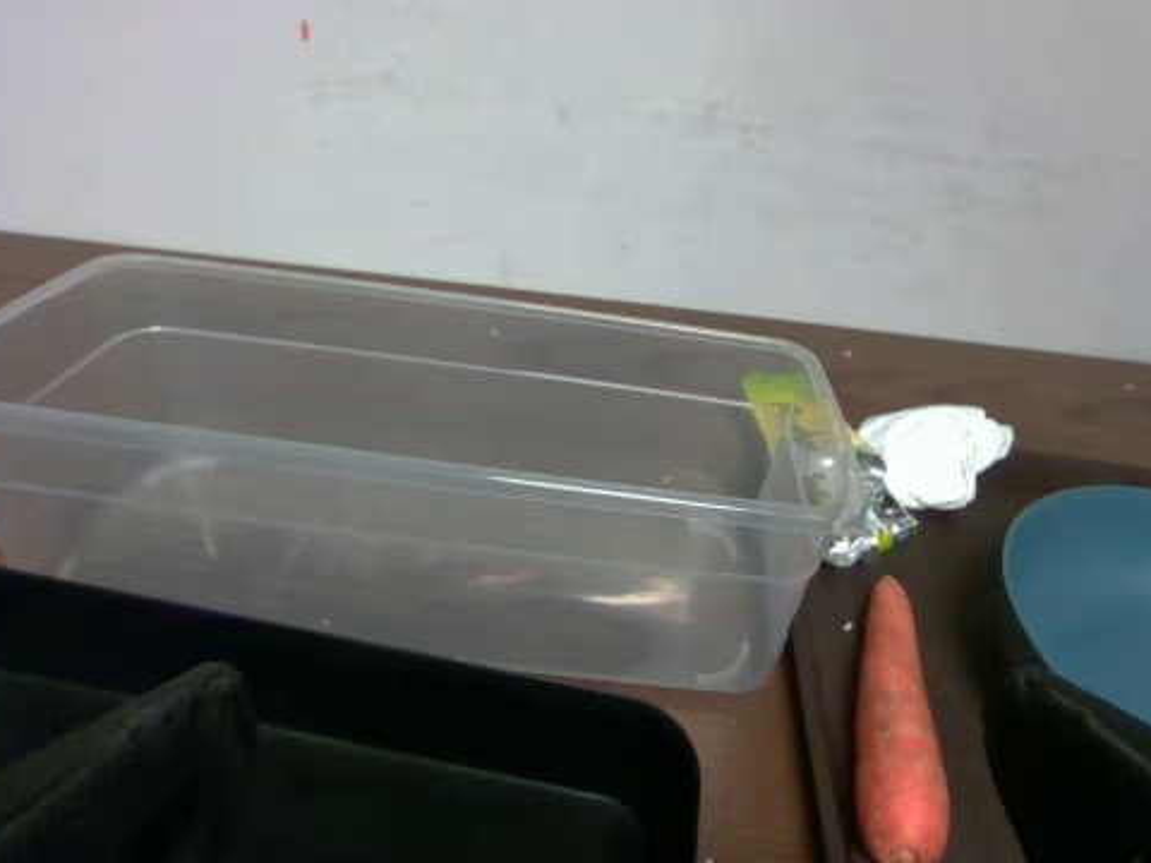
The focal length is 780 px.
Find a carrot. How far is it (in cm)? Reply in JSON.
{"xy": [900, 777], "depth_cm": 24.8}
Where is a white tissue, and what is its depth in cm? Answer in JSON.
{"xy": [943, 442], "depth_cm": 43.8}
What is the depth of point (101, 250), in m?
0.575
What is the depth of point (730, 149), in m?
0.554
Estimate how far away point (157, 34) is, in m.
0.514
